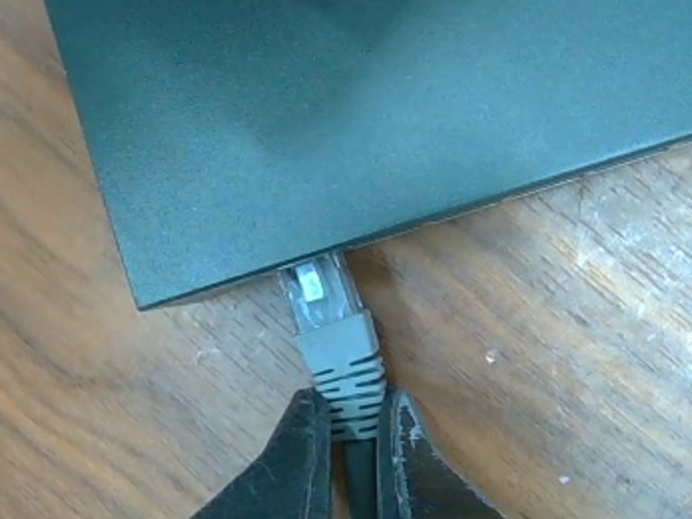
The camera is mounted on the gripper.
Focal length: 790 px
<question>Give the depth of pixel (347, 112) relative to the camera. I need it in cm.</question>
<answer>12.7 centimetres.</answer>
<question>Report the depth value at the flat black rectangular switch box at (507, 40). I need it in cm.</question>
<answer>12.3 centimetres.</answer>
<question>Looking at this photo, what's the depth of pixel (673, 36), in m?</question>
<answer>0.119 metres.</answer>
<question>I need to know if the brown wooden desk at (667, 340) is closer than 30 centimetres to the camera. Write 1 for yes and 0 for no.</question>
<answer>1</answer>
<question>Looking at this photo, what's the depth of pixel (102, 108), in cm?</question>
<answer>13.3 centimetres.</answer>
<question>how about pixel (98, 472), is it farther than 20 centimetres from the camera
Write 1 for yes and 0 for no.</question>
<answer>0</answer>
